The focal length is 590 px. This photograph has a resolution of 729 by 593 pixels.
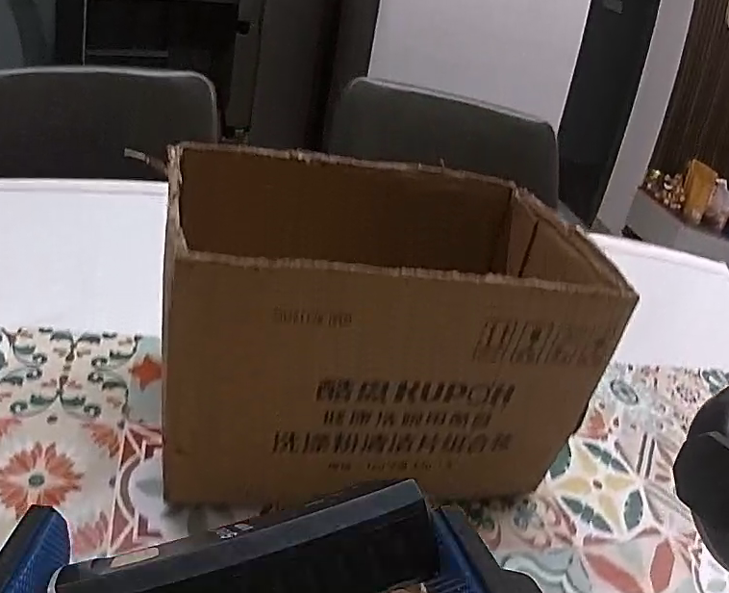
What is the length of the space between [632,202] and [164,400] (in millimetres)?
2958

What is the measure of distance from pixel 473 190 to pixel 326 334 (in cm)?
19.5

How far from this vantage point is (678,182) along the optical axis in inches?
98.87

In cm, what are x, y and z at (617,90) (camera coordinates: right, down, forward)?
(143.3, -113.7, 292.6)

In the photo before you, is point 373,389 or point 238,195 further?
point 238,195

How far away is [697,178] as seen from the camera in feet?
7.92

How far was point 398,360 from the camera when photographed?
10.09 inches

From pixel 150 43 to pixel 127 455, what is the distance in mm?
3166

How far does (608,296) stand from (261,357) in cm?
16.8

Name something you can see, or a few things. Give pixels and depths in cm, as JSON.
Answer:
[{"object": "cardboard box", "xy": [386, 372], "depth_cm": 25.8}]

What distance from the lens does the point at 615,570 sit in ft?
1.05

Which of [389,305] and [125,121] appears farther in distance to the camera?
[125,121]

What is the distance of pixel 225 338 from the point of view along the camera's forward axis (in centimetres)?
22.8

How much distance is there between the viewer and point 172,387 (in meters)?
0.24

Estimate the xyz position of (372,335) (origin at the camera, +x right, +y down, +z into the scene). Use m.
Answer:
(0.003, 0.016, 0.245)

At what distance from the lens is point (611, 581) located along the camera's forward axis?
0.31 m

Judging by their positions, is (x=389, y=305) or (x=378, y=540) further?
(x=389, y=305)

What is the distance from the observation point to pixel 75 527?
260 mm
